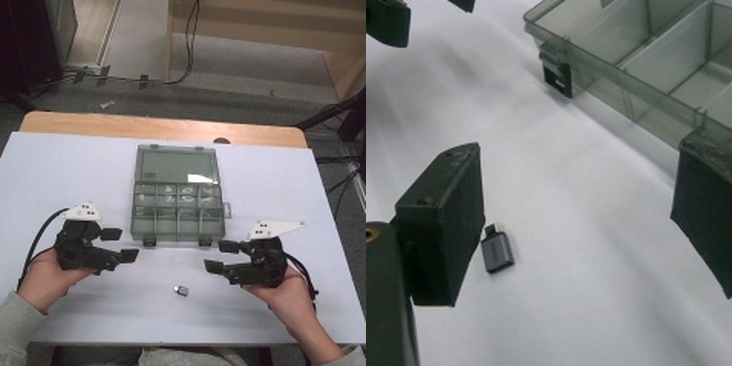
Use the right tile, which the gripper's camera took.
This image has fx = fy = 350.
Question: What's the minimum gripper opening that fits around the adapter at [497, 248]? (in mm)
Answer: Roughly 15 mm.

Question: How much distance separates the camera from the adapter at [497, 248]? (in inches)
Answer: Roughly 7.0 in.

